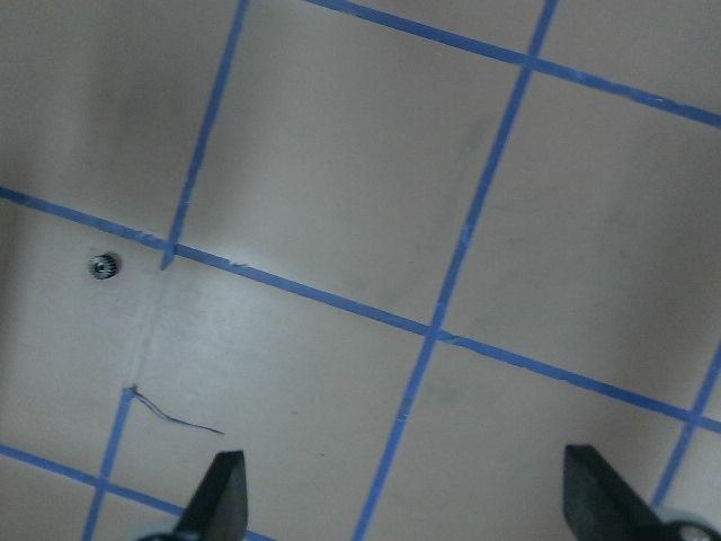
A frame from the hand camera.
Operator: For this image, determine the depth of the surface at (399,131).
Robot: Somewhere near 44.2cm.
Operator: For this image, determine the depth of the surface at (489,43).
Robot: Somewhere near 42.9cm.
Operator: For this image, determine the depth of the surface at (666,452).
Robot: Somewhere near 45.6cm.
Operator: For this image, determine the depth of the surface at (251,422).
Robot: Somewhere near 47.9cm.
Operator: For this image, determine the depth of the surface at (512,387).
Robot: Somewhere near 45.9cm.
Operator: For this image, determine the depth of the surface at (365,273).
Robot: Somewhere near 45.7cm.
